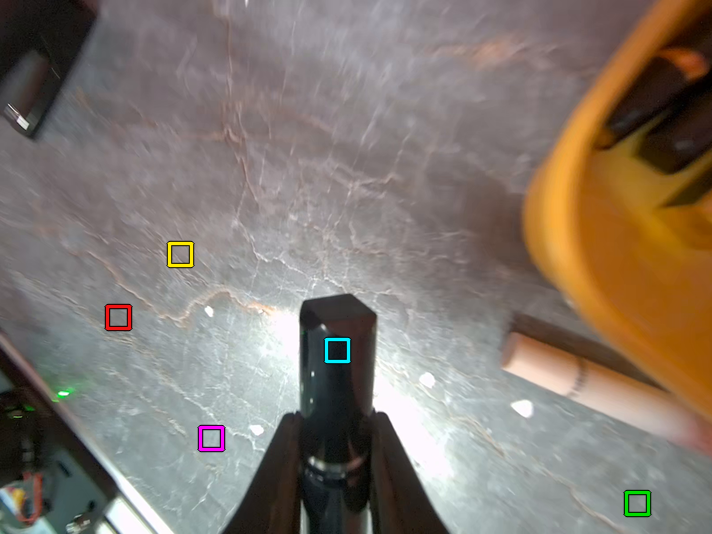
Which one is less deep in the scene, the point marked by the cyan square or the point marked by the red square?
The point marked by the cyan square

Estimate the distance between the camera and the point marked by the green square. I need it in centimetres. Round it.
16 centimetres

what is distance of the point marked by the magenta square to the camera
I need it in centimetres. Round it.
20 centimetres

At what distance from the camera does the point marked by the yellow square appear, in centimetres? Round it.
20 centimetres

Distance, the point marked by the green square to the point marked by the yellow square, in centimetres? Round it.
28 centimetres

